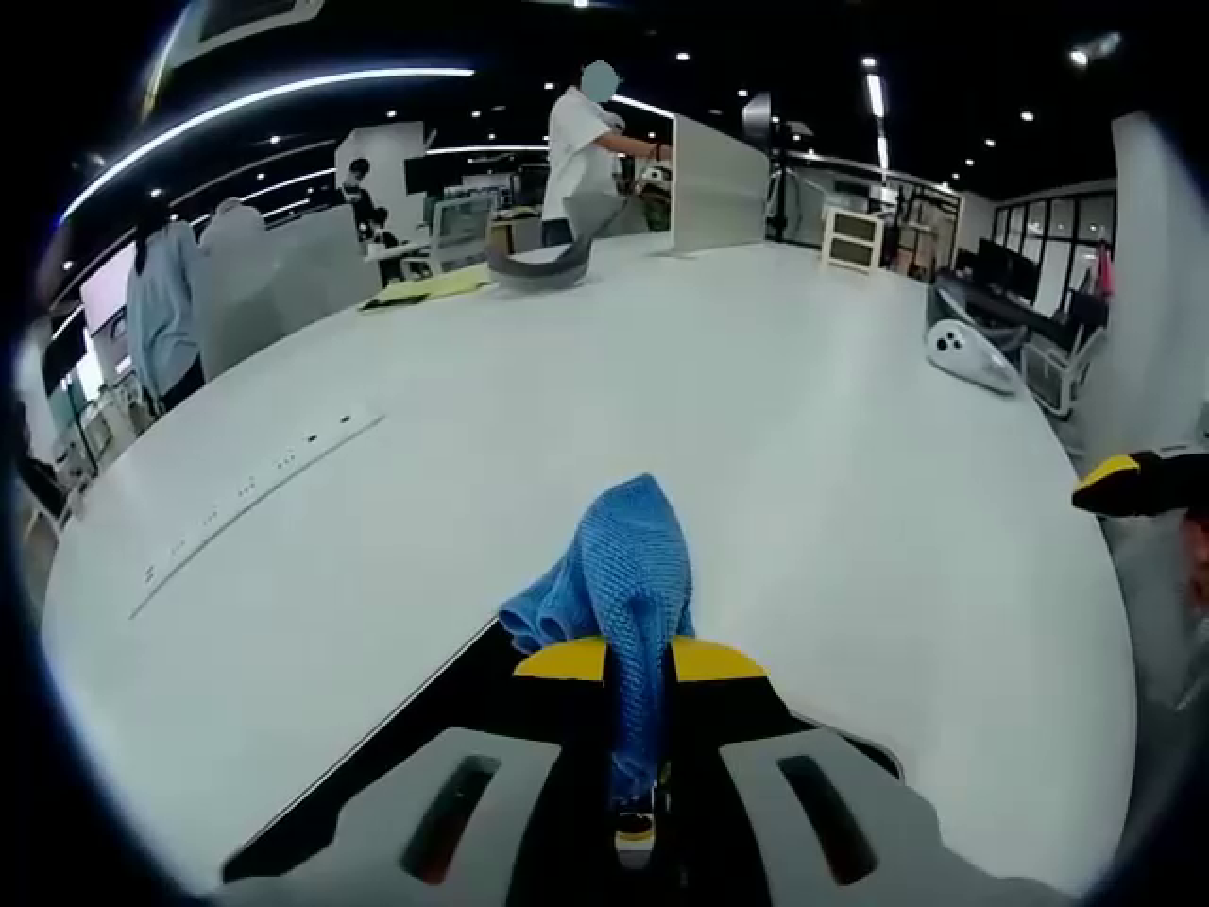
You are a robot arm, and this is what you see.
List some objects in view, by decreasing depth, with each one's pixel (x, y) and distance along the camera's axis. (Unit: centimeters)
1. black computer monitor: [531, 178], 435.6 cm
2. black computer monitor: [431, 174], 266.3 cm
3. gray office chair: [459, 225], 196.4 cm
4. yellow paper: [463, 280], 67.7 cm
5. gray curved object: [565, 271], 55.6 cm
6. white power strip: [305, 448], 23.8 cm

